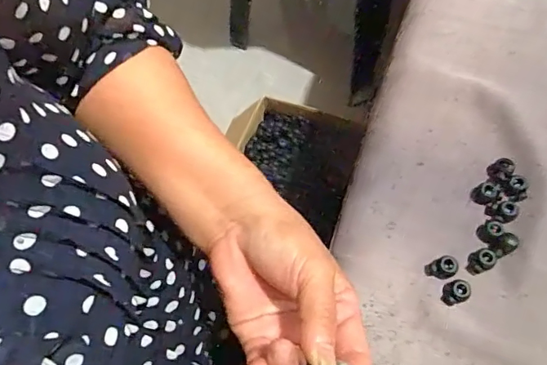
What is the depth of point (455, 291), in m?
0.34
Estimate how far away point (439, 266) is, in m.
0.34
